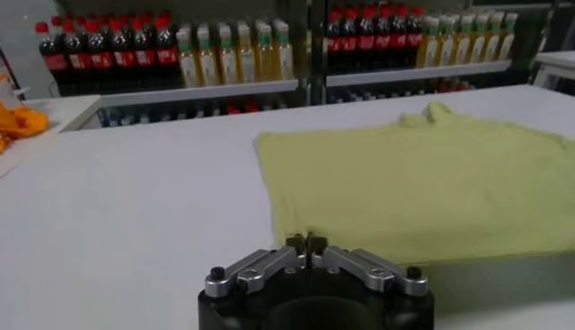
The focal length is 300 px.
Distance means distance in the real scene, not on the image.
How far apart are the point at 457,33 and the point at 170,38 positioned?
3.725 ft

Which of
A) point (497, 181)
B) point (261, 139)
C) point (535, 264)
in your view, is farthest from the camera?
point (261, 139)

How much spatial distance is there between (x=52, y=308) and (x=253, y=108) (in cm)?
102.9

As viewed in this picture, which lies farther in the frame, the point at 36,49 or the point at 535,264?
the point at 36,49

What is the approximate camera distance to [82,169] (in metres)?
0.477

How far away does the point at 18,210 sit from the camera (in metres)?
0.390

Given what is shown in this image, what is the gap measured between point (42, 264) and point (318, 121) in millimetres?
486

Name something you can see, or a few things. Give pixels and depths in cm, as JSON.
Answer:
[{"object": "shirt", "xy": [422, 185], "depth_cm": 41.0}]

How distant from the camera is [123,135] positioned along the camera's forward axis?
58.1 cm

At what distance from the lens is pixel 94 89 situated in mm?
1041

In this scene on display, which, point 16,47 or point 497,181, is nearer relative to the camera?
point 497,181

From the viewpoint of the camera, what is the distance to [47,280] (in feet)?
0.961

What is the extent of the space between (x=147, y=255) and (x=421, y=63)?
4.255ft

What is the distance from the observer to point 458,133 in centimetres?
54.6

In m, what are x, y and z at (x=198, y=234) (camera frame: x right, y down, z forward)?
(-0.104, 0.075, 0.344)

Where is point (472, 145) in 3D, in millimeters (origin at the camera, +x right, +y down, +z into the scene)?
(317, -41, 505)

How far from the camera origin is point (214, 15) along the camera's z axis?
4.139 ft

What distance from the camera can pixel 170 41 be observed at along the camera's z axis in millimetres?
1021
